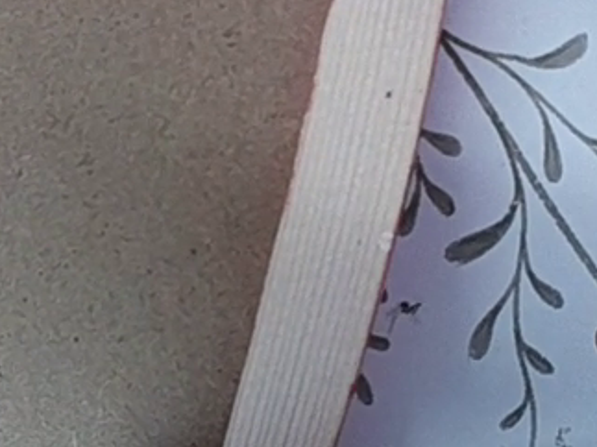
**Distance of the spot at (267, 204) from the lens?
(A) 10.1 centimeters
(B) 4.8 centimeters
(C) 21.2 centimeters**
A

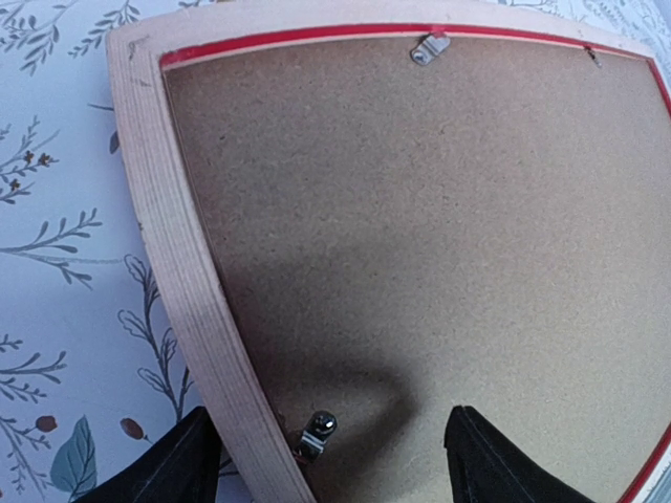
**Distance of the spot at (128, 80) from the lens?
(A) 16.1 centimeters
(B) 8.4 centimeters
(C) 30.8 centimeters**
B

